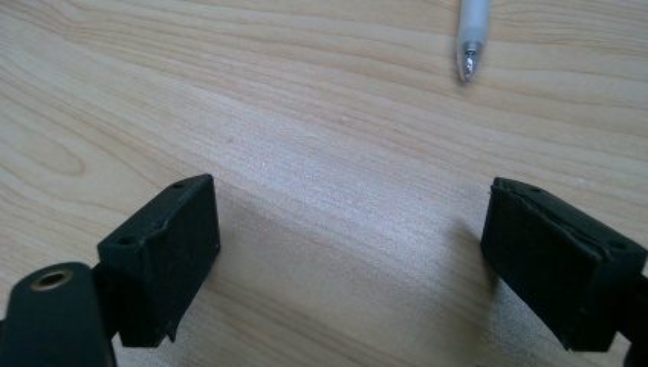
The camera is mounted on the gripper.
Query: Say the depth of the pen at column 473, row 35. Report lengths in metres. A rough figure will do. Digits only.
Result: 0.13
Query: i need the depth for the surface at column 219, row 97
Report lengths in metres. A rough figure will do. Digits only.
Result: 0.13
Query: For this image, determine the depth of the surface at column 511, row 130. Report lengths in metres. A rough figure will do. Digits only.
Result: 0.12
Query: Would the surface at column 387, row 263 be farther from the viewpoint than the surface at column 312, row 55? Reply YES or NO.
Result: NO
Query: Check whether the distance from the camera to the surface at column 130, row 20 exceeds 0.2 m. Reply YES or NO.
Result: NO
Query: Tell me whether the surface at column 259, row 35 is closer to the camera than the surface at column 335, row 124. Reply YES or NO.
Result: NO
